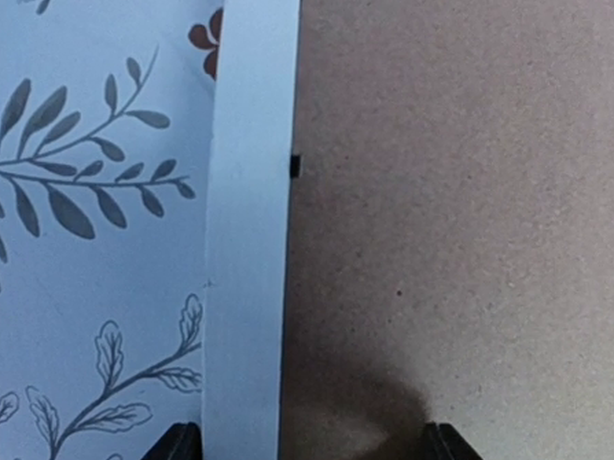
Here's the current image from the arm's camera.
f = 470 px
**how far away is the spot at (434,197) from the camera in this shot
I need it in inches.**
3.9 in.

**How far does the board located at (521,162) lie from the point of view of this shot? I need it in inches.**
4.0 in.

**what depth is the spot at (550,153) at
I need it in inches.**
4.0 in.

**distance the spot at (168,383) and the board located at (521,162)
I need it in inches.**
3.7 in.

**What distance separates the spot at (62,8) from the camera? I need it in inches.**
3.6 in.

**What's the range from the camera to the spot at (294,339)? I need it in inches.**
3.7 in.

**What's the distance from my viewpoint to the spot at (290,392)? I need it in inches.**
3.7 in.

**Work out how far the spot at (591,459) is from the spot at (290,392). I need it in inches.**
3.6 in.

